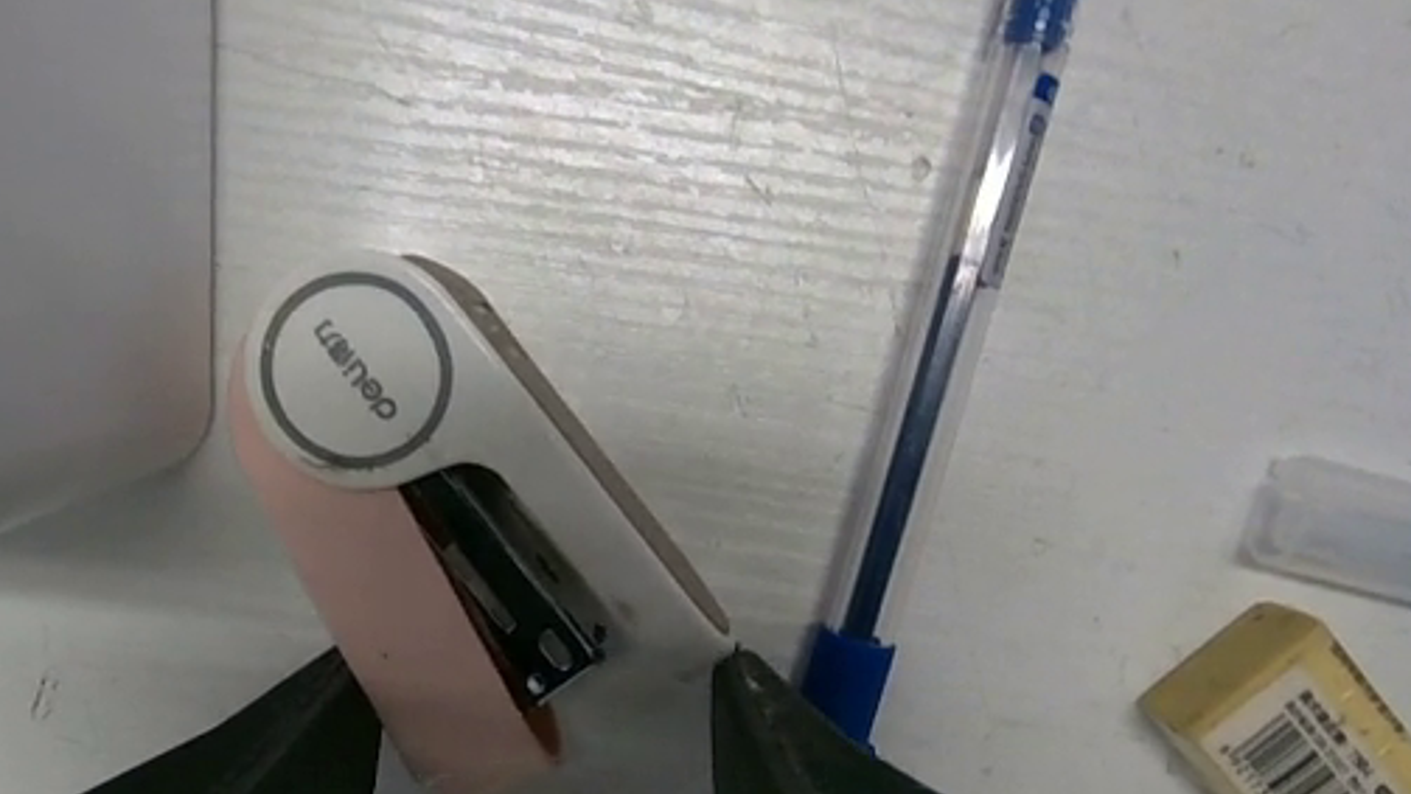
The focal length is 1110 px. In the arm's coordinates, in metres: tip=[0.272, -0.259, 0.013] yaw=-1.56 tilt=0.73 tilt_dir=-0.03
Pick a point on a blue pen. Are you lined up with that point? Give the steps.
Blue pen: at (845, 663)
Going straight down, the gripper lands at: (539, 670)
Gap right in the image ≈ 0.041 m
Gap up in the image ≈ 0.001 m
Image right, in the arm's axes = (cos(yaw), sin(yaw)) = (cos(-1.56), sin(-1.56)) = (0.011, -1.000)
Image up, in the arm's axes = (-sin(yaw), cos(yaw)) = (1.000, 0.011)
Move = gap right · image right + gap up · image up = 0.041 · (0.011, -1.000) + 0.001 · (1.000, 0.011) = (0.001, -0.041) m
New position = tip + move = (0.272, -0.259) + (0.001, -0.041) = (0.273, -0.300) m
Length of the move = √(0.001² + (-0.041)²) = 0.041 m
Lined up (within 0.02 m)? 0.041 ≥ 0.02, so no
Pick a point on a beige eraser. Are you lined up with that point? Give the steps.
Beige eraser: at (1269, 711)
Going straight down, the gripper lands at: (539, 670)
Gap right in the image ≈ 0.093 m
Gap up in the image ≈ -0.003 m
Image right, in the arm's axes = (cos(yaw), sin(yaw)) = (cos(-1.56), sin(-1.56)) = (0.011, -1.000)
Image up, in the arm's axes = (-sin(yaw), cos(yaw)) = (1.000, 0.011)
Move = gap right · image right + gap up · image up = 0.093 · (0.011, -1.000) + (-0.003) · (1.000, 0.011) = (-0.002, -0.093) m
New position = tip + move = (0.272, -0.259) + (-0.002, -0.093) = (0.270, -0.352) m
Length of the move = √((-0.002)² + (-0.093)²) = 0.093 m
Lined up (within 0.02 m)? 0.093 ≥ 0.02, so no
